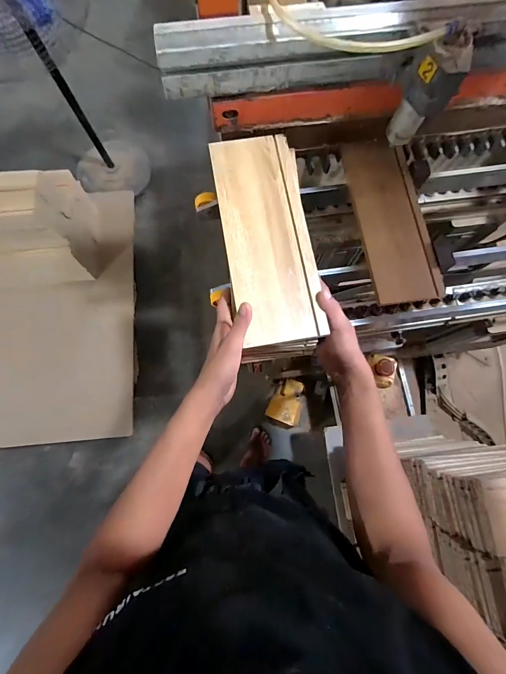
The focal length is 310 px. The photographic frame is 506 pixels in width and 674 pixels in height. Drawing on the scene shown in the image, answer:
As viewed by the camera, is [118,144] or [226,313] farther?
[118,144]

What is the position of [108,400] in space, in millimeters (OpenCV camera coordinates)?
(-667, 294, 1436)

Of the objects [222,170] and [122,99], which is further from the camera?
[122,99]

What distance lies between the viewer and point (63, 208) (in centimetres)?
117.0

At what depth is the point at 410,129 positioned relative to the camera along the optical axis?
490 millimetres

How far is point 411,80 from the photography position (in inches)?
16.89

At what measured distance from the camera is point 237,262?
0.43 m

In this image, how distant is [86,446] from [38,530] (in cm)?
37.2

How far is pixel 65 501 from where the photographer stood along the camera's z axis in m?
1.37

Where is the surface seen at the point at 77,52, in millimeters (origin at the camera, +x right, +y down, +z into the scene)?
(-787, -1279, 1398)

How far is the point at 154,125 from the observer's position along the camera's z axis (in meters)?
1.68

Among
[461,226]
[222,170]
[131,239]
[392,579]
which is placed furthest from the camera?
[131,239]

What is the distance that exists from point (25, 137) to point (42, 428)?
1.55 meters

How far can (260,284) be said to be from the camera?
1.382 ft

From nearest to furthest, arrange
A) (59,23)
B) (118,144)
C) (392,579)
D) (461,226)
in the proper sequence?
(392,579) → (461,226) → (59,23) → (118,144)

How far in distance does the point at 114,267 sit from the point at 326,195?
106.8cm

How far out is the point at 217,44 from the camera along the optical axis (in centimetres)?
38.3

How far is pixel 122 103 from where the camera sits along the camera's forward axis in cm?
157.7

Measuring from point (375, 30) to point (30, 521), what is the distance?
1.87m

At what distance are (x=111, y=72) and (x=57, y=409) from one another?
1.61m

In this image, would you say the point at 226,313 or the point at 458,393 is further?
the point at 458,393

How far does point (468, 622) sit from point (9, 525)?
1.74 metres

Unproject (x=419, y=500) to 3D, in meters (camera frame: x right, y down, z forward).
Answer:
(0.368, 0.361, 0.687)
